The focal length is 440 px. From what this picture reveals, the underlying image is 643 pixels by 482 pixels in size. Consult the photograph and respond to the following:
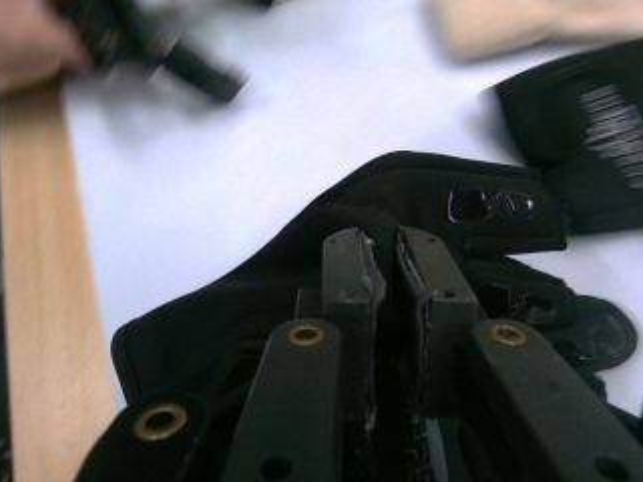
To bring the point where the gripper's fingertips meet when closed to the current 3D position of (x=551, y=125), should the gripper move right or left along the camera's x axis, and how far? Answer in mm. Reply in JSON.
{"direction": "right", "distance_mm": 93}

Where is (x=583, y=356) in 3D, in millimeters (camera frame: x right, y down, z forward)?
(87, 38, 139)

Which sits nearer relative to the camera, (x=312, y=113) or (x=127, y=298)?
(x=127, y=298)

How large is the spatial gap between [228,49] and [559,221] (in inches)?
9.11

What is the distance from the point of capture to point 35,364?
200mm

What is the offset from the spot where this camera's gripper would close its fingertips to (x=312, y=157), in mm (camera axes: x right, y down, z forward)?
(-19, -51, 125)

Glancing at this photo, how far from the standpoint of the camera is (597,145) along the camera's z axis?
19.1 cm

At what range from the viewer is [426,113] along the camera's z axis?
0.787 feet

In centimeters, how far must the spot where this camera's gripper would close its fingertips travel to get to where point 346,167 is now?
12.6

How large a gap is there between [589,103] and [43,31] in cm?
27.7

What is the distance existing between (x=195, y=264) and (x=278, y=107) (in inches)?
4.18

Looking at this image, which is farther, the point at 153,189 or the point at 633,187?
the point at 153,189

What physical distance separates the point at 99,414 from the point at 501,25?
276mm

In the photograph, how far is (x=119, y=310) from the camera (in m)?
0.21

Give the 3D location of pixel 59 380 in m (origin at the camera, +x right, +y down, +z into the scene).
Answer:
(-0.114, 0.061, 0.195)

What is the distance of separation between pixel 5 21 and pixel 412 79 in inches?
8.64

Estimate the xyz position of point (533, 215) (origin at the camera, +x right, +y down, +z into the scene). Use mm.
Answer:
(82, -10, 164)

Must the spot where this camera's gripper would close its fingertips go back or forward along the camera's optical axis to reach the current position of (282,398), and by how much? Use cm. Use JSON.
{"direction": "back", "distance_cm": 5.4}

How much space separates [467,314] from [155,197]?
0.659 ft

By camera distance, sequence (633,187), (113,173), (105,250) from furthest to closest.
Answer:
(113,173) → (105,250) → (633,187)

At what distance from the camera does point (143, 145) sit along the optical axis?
0.26m

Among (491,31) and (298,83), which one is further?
(298,83)

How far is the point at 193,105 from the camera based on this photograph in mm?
267

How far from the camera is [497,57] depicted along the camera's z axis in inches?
9.95

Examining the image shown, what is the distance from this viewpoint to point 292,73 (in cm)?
27.1

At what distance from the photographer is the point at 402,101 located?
9.73 inches

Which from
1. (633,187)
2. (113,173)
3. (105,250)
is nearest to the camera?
(633,187)
